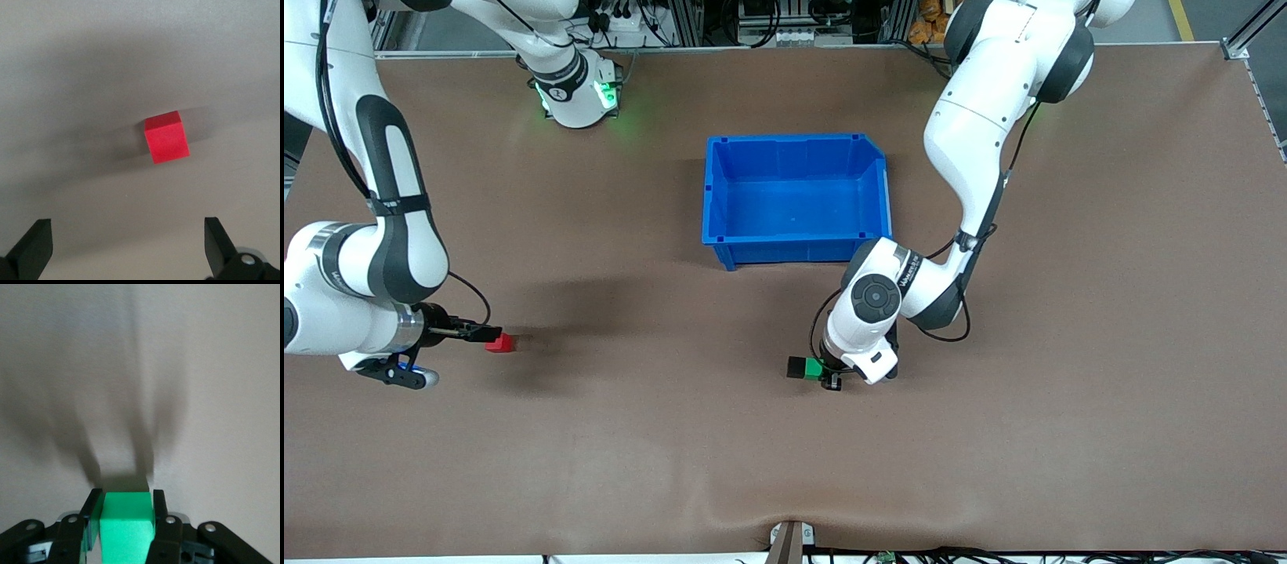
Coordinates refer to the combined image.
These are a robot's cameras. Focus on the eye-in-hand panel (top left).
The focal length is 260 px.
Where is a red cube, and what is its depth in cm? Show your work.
Location: (167, 137)
Edge pixels: (160, 115), (172, 160)
Apparent size = sqrt((172 - 160)^2 + (160 - 115)^2) = 47 px
Physical size ≈ 4.6 cm
Distance = focal length * physical size / apparent size = 260 * 4.6 / 47 = 25.4 cm
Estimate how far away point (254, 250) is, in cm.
32.9
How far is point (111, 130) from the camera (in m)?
0.274
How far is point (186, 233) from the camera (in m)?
0.321
